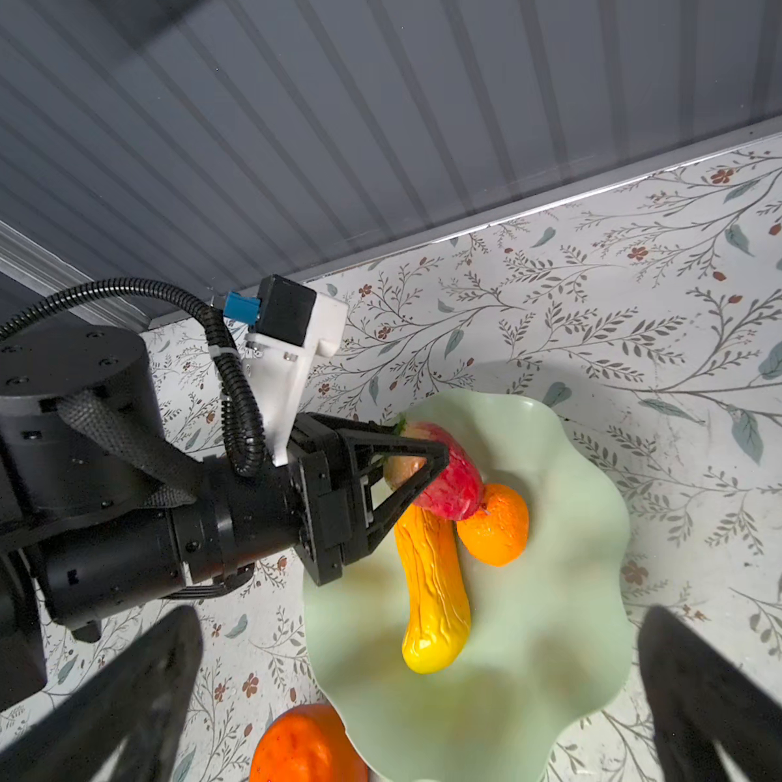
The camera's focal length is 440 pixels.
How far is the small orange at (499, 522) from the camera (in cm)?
29.3
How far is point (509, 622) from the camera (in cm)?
30.3
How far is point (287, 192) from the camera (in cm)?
54.3
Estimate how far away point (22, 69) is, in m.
0.447
